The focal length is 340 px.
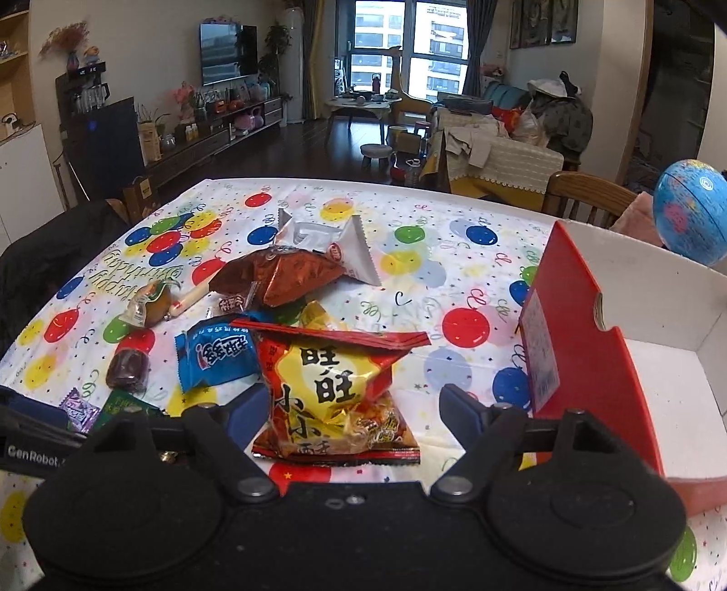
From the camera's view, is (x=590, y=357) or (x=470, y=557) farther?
(x=590, y=357)

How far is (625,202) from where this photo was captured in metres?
0.63

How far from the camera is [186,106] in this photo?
2.40 m

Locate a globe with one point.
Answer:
[690,211]

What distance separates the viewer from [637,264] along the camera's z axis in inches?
8.91

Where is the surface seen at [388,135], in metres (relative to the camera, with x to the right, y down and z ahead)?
(0.348, -1.899, 3.336)

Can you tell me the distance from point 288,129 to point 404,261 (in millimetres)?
4184

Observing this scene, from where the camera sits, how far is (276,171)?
2.59 m

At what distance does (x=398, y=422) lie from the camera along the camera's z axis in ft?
0.64

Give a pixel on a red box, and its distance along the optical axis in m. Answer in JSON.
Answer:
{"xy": [590, 363], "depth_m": 0.156}

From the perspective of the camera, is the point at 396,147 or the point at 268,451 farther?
the point at 396,147

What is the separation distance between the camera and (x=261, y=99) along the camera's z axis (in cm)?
334.9

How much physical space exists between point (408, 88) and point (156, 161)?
3535 mm

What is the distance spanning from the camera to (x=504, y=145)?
1.56 m

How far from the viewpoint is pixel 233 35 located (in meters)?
2.65

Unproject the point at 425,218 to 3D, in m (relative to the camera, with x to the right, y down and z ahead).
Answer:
(0.092, -0.123, 0.439)

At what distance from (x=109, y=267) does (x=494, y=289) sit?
463mm

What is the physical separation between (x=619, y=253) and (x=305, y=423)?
28.3 centimetres

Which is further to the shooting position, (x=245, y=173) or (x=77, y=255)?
(x=245, y=173)
